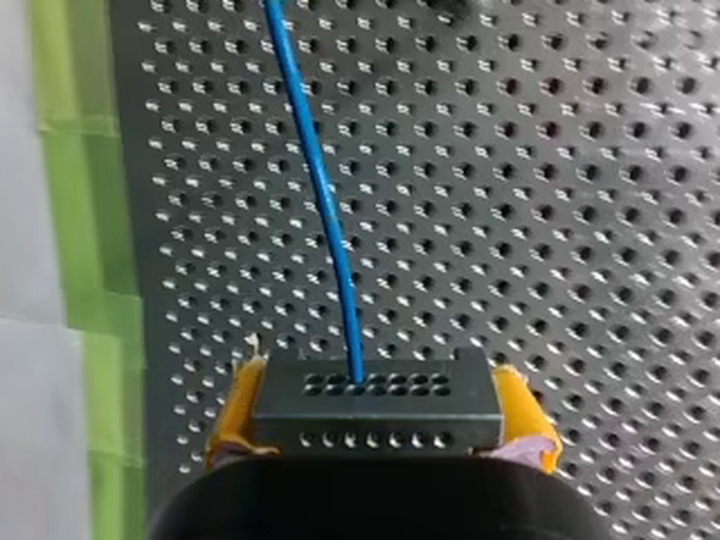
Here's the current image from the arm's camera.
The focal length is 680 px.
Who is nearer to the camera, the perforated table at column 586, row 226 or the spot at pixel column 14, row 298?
perforated table at column 586, row 226
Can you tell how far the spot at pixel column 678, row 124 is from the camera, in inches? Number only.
12.7
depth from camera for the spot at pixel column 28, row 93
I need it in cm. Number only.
39.2
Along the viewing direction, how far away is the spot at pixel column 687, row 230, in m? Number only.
0.330
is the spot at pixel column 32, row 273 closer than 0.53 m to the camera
yes
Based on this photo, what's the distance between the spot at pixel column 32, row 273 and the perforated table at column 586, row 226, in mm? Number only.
326
